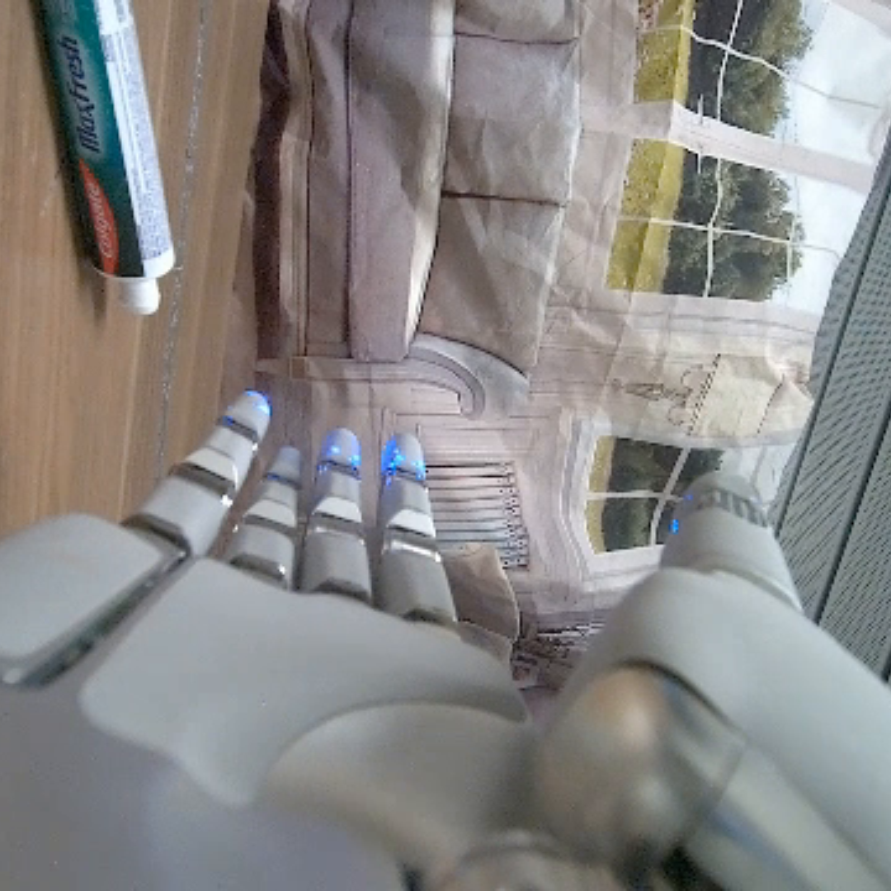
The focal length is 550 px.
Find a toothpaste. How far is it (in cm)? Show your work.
Location: (105, 137)
Edges: (67, 162), (154, 147)
Size in the image = sqrt((154 - 67)^2 + (162 - 147)^2) = 88 px
Real size: about 3.5 cm
Depth = focal length * real size / size in the image = 550 * 3.5 / 88 = 21.9 cm
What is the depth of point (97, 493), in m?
0.327
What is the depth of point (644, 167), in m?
0.626
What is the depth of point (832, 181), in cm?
71.9
